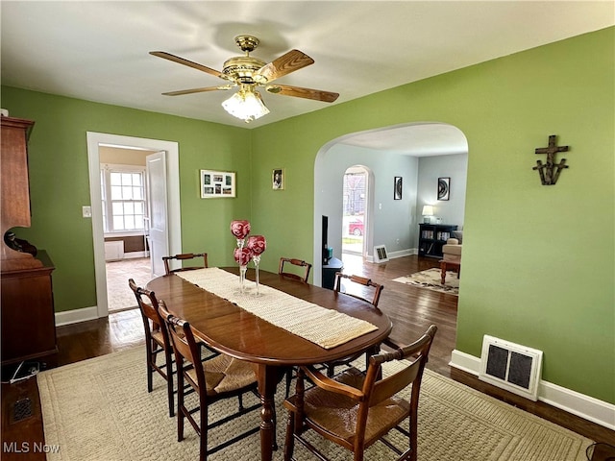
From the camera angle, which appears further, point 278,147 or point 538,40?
point 278,147

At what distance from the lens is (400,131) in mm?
4953

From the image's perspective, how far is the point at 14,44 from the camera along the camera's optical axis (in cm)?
218

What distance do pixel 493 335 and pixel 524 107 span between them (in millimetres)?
1677

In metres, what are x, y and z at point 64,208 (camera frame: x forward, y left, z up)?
(3.41, 2.55, 0.23)

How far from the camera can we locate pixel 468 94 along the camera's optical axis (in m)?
2.50

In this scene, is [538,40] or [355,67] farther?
[355,67]

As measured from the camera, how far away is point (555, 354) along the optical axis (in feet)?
7.26

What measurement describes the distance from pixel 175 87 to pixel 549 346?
3.66 meters

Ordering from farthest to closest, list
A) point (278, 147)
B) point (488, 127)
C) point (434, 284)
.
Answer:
point (434, 284), point (278, 147), point (488, 127)

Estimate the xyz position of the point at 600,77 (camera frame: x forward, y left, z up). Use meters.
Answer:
(1.95, -1.76, 0.92)

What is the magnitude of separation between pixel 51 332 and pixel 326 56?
10.0ft

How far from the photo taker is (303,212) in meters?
4.07

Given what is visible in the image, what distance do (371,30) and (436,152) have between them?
5.88 m

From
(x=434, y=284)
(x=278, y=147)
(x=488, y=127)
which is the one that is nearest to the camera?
(x=488, y=127)

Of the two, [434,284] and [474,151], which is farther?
[434,284]

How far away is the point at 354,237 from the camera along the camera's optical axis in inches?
357

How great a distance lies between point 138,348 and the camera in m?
2.97

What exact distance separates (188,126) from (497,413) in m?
4.30

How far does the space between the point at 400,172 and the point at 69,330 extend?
689cm

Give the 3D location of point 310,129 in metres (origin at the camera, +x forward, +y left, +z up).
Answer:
(3.85, -0.04, 1.20)

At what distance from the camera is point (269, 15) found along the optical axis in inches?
71.0

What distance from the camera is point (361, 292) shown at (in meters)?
4.88
